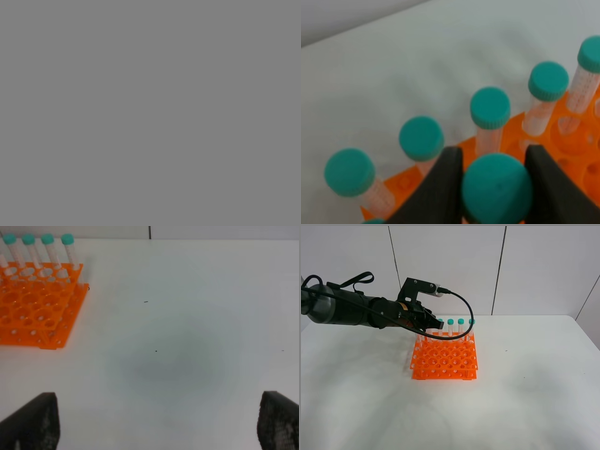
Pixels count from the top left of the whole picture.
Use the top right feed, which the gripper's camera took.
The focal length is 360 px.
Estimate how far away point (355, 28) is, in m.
0.359
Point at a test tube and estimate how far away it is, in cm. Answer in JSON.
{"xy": [497, 188], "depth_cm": 9.5}
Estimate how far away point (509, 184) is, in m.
0.096
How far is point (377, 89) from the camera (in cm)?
31.6
